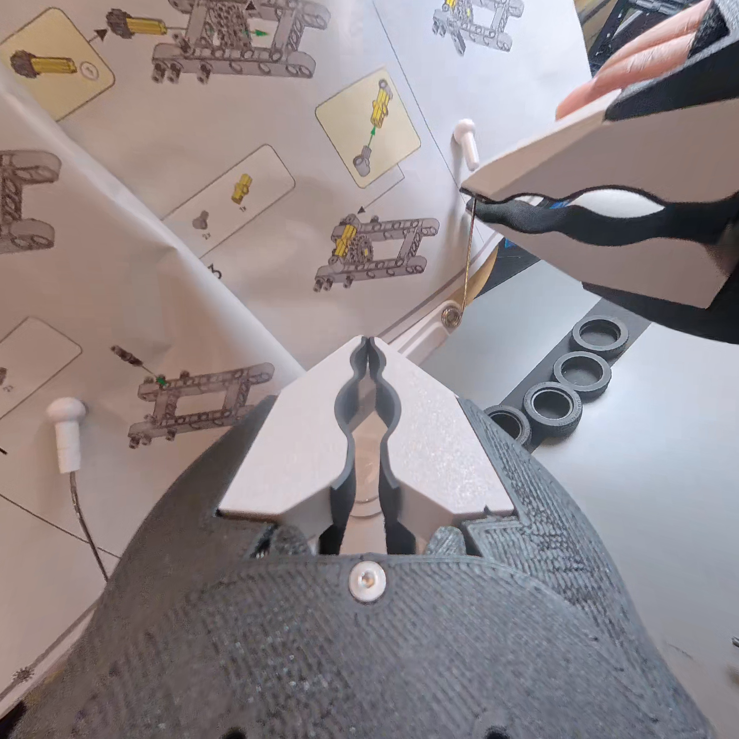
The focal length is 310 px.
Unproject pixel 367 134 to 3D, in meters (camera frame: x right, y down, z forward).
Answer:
(-0.001, -0.095, 0.126)

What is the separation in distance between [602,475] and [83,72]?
34.4 cm

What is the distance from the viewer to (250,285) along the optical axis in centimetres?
12.1

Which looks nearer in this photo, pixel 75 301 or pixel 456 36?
pixel 75 301

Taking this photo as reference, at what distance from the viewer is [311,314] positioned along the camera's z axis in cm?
13.1

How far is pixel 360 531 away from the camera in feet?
0.897

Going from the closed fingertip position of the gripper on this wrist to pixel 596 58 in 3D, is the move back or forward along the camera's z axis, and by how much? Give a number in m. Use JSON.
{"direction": "forward", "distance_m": 0.084}

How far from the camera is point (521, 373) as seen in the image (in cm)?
30.3

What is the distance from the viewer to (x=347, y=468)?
7.4 centimetres

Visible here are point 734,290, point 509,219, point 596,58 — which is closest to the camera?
point 734,290

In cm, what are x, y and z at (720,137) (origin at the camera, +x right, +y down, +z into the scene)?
(8.6, -5.7, 7.6)

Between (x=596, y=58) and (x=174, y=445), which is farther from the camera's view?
(x=596, y=58)

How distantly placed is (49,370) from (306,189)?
0.110 metres

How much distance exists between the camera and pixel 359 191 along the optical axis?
0.128 m

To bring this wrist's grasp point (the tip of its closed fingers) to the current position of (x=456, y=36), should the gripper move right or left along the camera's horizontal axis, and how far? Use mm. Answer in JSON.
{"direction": "right", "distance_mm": 39}

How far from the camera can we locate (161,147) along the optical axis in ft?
0.336

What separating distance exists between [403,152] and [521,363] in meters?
0.238

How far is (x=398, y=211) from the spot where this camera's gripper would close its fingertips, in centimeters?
5.9

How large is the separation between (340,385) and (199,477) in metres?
0.046

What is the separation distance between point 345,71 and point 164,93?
0.212ft

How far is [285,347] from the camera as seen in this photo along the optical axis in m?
0.131

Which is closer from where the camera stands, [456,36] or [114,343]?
[114,343]

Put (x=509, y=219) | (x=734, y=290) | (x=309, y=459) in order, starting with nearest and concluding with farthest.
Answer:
(x=309, y=459) → (x=734, y=290) → (x=509, y=219)

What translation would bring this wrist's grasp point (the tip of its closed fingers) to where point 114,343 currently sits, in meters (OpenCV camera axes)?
(-0.088, 0.005, -0.046)

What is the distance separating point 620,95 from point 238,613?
0.484 ft

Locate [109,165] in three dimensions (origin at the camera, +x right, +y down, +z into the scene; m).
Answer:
(-0.083, -0.065, 0.100)

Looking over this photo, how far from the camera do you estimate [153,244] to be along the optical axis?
10.0cm
